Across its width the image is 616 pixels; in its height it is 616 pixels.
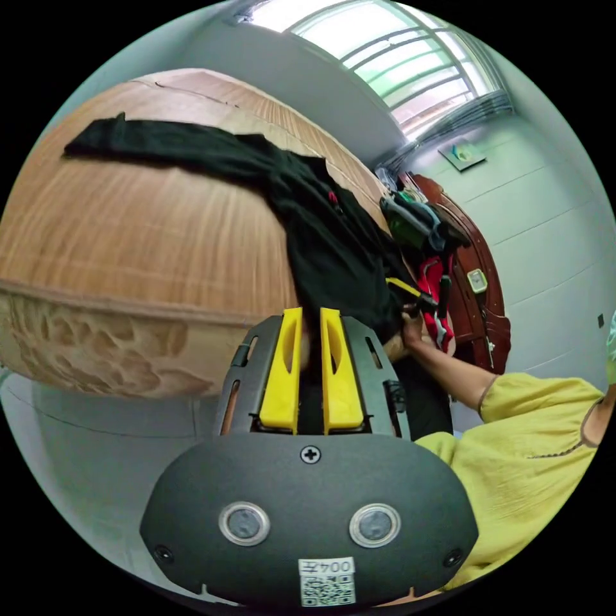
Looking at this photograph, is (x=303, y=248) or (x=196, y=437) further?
(x=196, y=437)

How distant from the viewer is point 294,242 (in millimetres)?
369

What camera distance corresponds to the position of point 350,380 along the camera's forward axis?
0.255 ft

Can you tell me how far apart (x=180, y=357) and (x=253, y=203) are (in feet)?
1.09

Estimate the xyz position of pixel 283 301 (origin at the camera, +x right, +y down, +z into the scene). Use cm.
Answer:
(-4.7, -2.0, 31.2)

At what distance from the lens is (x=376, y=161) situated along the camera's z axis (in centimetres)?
204.4

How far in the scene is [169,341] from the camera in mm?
191

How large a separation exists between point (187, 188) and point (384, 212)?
1.23 m

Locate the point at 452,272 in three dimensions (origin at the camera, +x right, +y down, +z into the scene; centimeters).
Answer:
(134.8, -39.0, 138.8)

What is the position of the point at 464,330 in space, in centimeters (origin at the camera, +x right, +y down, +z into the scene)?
(136.3, 14.6, 125.0)

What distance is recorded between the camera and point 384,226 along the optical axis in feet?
3.21

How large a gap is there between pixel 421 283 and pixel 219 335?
128.7cm

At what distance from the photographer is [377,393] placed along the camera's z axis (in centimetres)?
7.1

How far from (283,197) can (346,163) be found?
112.2cm

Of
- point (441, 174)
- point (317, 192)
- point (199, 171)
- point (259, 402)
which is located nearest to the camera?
point (259, 402)

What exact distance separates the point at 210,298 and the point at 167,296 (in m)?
0.06

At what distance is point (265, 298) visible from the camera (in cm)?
29.2

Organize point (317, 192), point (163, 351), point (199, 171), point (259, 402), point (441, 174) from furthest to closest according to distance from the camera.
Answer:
1. point (441, 174)
2. point (317, 192)
3. point (199, 171)
4. point (163, 351)
5. point (259, 402)

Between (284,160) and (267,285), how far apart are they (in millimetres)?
425

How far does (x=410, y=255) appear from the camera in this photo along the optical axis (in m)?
1.17

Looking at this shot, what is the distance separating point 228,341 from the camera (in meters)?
0.24

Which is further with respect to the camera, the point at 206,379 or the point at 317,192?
the point at 317,192
